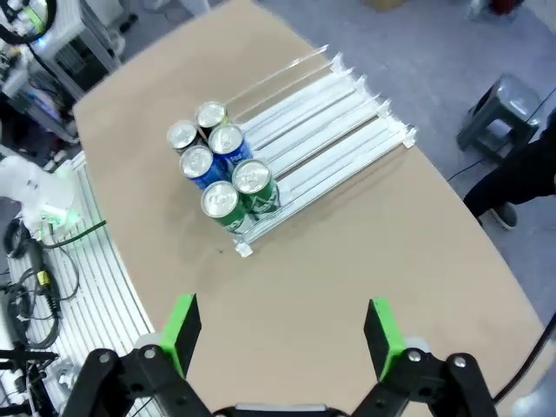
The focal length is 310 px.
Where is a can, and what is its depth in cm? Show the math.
Location: (221, 203)
Edge pixels: (211, 217), (240, 201)
Span in the image = √((240 − 211)² + (217 − 201)²) = 33 px
Physical span ≈ 4.5 cm
Depth = focal length × physical span / span in the image = 310 × 4.5 / 33 = 42.3 cm
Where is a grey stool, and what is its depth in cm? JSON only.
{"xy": [508, 102], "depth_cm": 103.3}
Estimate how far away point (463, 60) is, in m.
1.584
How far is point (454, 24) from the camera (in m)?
1.673
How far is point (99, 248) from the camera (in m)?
0.732
